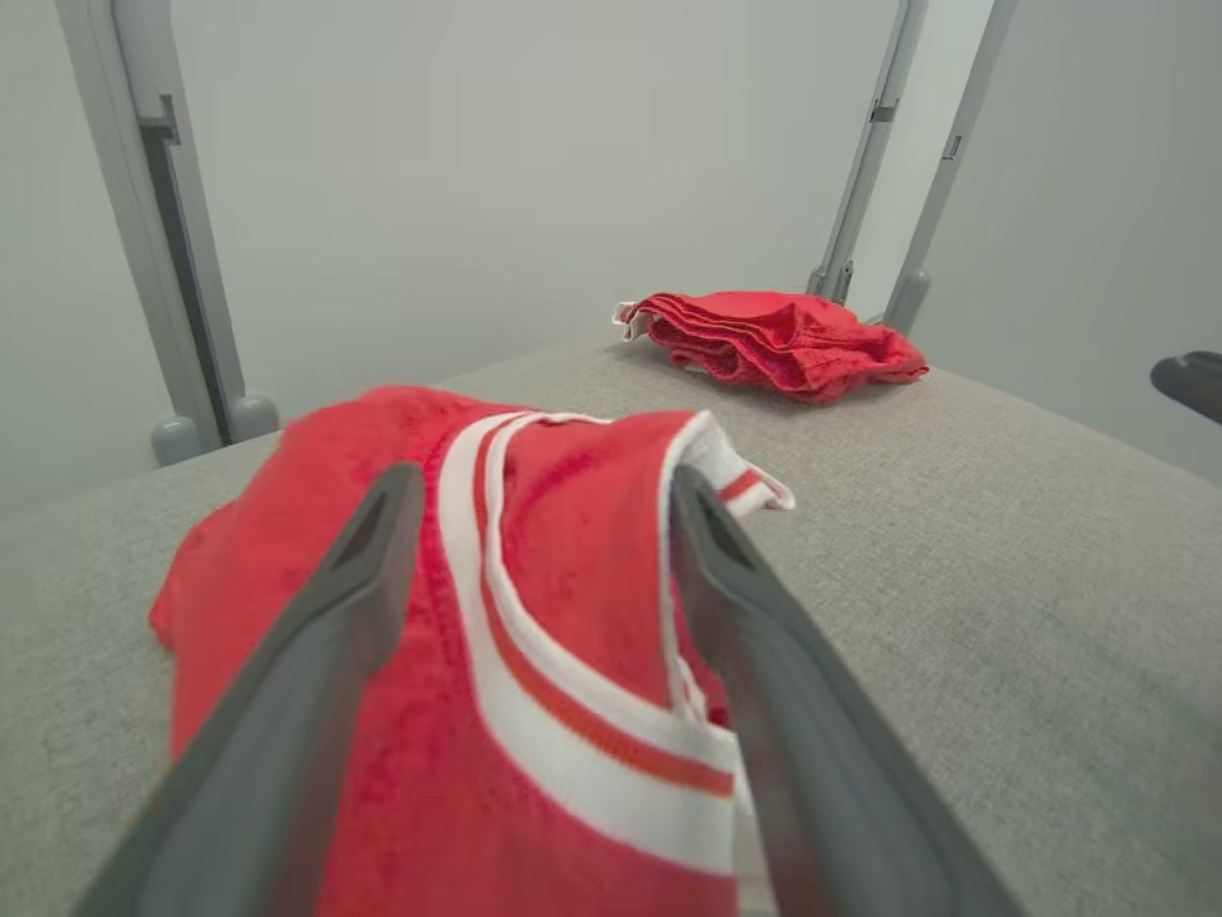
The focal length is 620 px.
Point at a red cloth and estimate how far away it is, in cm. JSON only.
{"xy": [786, 341], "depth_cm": 36.1}
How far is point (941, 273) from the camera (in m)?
1.076
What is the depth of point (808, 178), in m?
1.001
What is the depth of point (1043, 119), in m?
0.888
